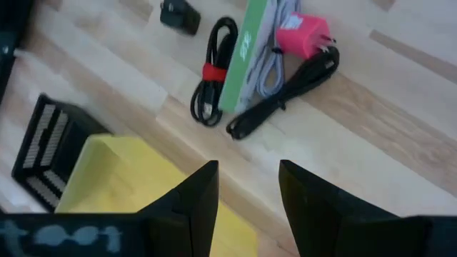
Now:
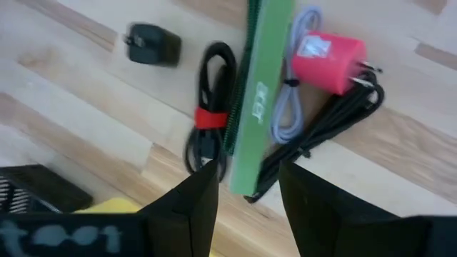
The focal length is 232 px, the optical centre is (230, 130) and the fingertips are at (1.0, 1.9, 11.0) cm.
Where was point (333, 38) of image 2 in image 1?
[305, 16]
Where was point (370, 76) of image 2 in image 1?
[329, 45]
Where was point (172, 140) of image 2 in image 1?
[183, 93]
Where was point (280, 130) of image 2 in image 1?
[265, 88]
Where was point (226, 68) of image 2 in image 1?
[229, 36]
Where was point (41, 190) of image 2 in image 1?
[77, 117]
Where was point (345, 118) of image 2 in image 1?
[311, 79]
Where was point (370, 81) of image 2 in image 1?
[328, 47]
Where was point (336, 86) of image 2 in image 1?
[304, 50]
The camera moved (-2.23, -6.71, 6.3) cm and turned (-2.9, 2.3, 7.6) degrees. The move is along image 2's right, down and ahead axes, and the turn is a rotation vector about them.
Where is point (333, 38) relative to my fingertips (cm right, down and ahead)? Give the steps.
In image 1: (305, 16)
Lens distortion: small
Without the rotation = (305, 16) rotated by (2.9, -2.3, -7.6) degrees = (280, -6)
Shift in x = 280 - 333 = -53 px
Pixels from centre = 280 - 230 = 50 px
Depth = (focal length × move right - pixels from centre × move ahead) / shift = (232 × (-2.23) - 50 × 6.3) / (-53) = (-517.36 - 315) / (-53) = -832.36 / (-53) = 15.7 cm
Right of the camera = (x - centre x) × depth / focal length = (333 - 230) × 15.7 / 232 = 7.0 cm
Down from the camera = (y - centre y) × depth / focal length = (38 - 130) × 15.7 / 232 = -6.2 cm
Offset = (right, down, depth) - fingertips = (7.0, -6.2, 15.7) - (1.0, 1.9, 11.0) = (6.0, -8.1, 4.7) cm
Between the fingers? no
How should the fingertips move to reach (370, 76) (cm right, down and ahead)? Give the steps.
In image 1: (329, 45)
Lens distortion: small
Without the rotation = (329, 45) rotated by (2.9, -2.3, -7.6) degrees = (307, 21)
Shift in x = 307 - 370 = -63 px
Pixels from centre = 307 - 230 = 77 px
Depth = (focal length × move right - pixels from centre × move ahead) / shift = (232 × (-2.23) - 77 × 6.3) / (-63) = (-517.36 - 485.1) / (-63) = -1002.46 / (-63) = 15.9 cm
Right of the camera = (x - centre x) × depth / focal length = (370 - 230) × 15.9 / 232 = 9.6 cm
Down from the camera = (y - centre y) × depth / focal length = (76 - 130) × 15.9 / 232 = -3.7 cm
Offset = (right, down, depth) - fingertips = (9.6, -3.7, 15.9) - (1.0, 1.9, 11.0) = (8.6, -5.6, 4.9) cm
Between the fingers? no
